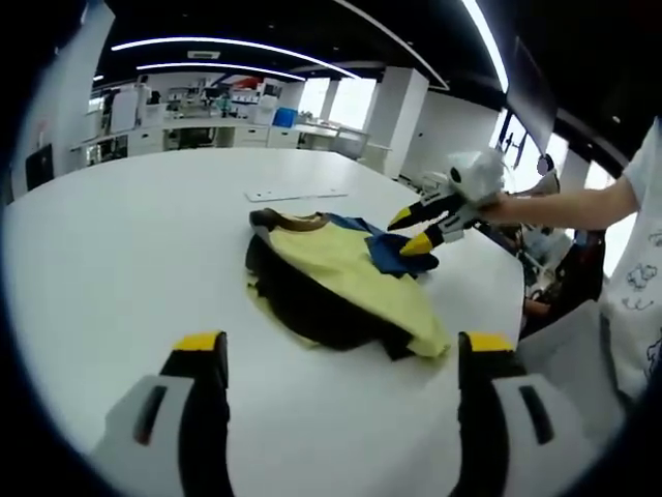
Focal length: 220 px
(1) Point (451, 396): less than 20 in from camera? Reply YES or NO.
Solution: YES
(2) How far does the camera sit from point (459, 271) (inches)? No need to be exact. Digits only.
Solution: 17
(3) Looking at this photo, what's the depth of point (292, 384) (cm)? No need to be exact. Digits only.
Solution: 17
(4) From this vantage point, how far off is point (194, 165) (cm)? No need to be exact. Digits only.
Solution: 58
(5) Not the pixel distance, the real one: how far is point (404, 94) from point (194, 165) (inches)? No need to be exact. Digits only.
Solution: 173
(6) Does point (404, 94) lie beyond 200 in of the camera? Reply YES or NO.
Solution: NO
